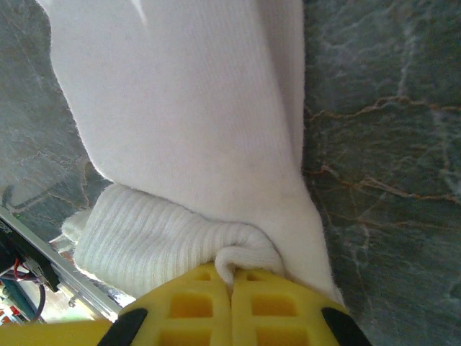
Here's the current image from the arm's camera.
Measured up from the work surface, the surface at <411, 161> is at 0.00 m.
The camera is 0.06 m above the work surface.
